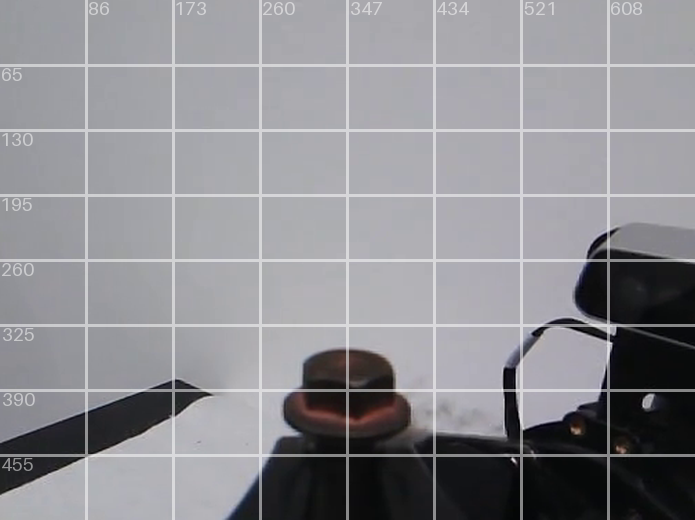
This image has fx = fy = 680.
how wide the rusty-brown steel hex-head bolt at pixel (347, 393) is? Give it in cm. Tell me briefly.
Probably around 1.9 cm.
